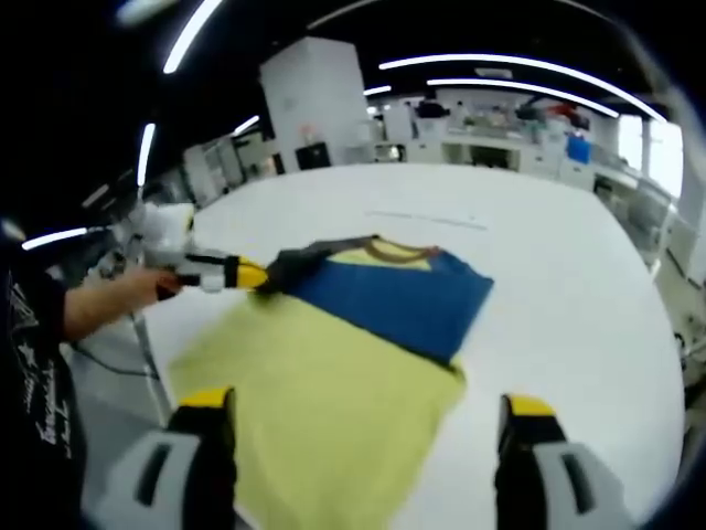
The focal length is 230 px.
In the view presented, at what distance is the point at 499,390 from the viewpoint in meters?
0.177

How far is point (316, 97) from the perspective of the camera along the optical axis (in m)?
2.234

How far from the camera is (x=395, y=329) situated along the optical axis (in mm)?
262

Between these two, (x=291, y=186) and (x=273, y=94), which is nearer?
(x=291, y=186)

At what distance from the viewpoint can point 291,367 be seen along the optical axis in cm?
25.1

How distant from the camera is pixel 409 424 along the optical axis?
17.7cm

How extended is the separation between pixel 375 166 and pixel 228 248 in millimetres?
734

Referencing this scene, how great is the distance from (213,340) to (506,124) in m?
4.751

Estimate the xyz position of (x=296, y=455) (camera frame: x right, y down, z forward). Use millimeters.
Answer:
(-62, 160, 168)

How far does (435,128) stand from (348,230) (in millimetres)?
2208

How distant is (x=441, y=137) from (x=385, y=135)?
689mm

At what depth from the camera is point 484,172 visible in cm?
66.6

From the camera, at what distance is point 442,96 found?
12.521 feet

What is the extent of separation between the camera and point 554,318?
21.3cm

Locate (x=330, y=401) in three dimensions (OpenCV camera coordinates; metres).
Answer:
(-0.032, 0.117, 0.210)

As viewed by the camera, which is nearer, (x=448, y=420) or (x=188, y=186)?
(x=448, y=420)

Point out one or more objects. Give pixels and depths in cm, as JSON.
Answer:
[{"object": "shirt", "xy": [331, 374], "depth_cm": 23.4}]

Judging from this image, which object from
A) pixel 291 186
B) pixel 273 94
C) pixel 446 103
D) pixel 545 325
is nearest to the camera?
pixel 545 325
